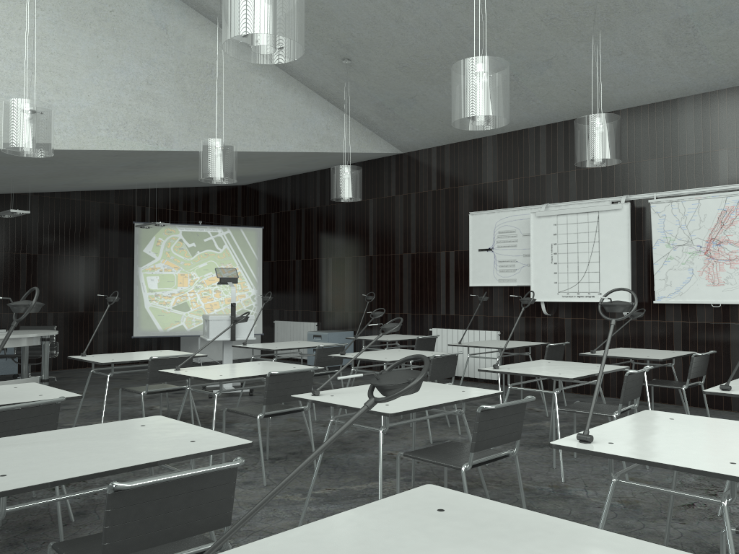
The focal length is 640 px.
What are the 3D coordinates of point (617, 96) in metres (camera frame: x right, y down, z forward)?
(2.71, -1.98, 7.01)

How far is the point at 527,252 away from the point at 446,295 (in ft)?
4.56

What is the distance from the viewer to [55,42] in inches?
235

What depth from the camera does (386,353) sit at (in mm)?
5540

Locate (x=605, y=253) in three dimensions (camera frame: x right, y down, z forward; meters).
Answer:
(2.60, -0.26, 7.04)

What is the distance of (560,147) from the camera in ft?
25.3

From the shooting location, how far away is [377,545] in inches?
52.6

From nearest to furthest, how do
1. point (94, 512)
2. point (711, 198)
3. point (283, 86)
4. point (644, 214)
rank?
point (94, 512) → point (711, 198) → point (644, 214) → point (283, 86)

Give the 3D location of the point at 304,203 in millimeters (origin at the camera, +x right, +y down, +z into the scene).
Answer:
(-1120, -1269, 10979)

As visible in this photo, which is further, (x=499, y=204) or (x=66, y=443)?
(x=499, y=204)

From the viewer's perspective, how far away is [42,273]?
377 inches

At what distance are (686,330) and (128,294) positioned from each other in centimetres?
824

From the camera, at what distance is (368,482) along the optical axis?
13.1 feet

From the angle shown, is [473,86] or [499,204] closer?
[473,86]

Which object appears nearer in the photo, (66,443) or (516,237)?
(66,443)

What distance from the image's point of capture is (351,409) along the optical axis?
2.94 meters

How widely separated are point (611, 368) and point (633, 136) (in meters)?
3.65

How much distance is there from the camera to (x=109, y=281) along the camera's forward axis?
1030 centimetres

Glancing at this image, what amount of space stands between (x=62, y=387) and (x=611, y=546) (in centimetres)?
801

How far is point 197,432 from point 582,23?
5385mm

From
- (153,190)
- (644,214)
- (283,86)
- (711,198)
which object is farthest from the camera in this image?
(153,190)

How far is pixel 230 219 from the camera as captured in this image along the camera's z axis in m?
12.0

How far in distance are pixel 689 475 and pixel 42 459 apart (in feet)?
12.6
